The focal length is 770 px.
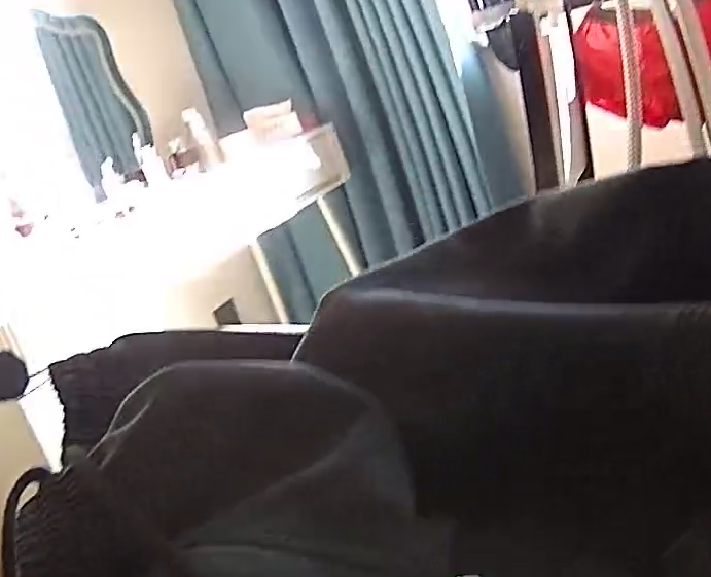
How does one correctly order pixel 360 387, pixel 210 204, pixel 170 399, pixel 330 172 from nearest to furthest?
pixel 170 399 → pixel 360 387 → pixel 210 204 → pixel 330 172

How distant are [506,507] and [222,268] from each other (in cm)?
192.9

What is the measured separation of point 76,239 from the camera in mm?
1382

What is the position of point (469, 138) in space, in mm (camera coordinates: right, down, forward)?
(300, -392, 1961)

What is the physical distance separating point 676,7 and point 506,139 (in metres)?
0.85

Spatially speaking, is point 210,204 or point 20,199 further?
point 210,204

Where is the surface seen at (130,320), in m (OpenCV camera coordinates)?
(-0.418, 0.055, 1.390)

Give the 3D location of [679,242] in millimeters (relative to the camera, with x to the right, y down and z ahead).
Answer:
(199, -33, 442)

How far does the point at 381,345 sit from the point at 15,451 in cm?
105.8

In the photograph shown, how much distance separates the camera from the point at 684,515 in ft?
1.13

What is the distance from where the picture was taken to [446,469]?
383 millimetres

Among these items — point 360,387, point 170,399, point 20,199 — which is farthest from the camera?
point 20,199

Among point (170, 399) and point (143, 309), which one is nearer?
point (170, 399)

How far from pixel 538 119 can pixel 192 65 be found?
1390 mm

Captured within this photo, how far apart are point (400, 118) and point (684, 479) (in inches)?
70.05

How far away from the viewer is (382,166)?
6.962ft

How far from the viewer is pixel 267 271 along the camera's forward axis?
2322 millimetres

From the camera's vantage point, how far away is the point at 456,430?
383mm

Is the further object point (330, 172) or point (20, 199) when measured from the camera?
point (330, 172)

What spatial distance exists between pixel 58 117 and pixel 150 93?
37.0 centimetres

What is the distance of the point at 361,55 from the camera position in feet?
6.71

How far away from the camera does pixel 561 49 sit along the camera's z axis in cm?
127.6

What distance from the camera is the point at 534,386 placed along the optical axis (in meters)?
0.37
